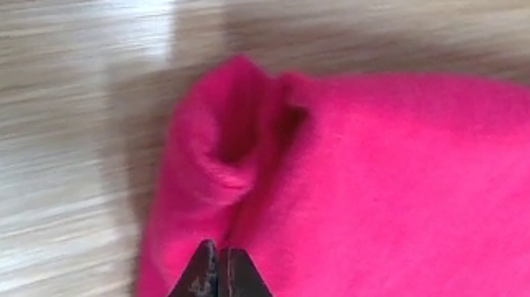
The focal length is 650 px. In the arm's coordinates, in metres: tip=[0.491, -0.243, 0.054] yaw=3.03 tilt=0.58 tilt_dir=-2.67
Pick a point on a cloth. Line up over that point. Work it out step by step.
Cloth: at (411, 212)
Spot straight below the gripper: (196, 228)
Error right in the image ≈ 0.068 m
Error up in the image ≈ -0.016 m (measured in the arm's xy plane; from this camera angle, the point appears above the landing spot)
Image right, in the arm's axes = (cos(yaw), sin(yaw)) = (cos(3.03), sin(3.03)) = (-0.994, 0.111)
Image up, in the arm's axes = (-sin(yaw), cos(yaw)) = (-0.111, -0.994)
Move = error right · image right + error up · image up = 0.068 · (-0.994, 0.111) + (-0.016) · (-0.111, -0.994) = (-0.066, 0.023) m
Goal = tip + move = (0.491, -0.243) + (-0.066, 0.023) = (0.425, -0.220) m
Distance to move = √((-0.066)² + 0.023²) = 0.070 m
Lined up before moving (within 0.02 m)? 0.070 ≥ 0.02, so no
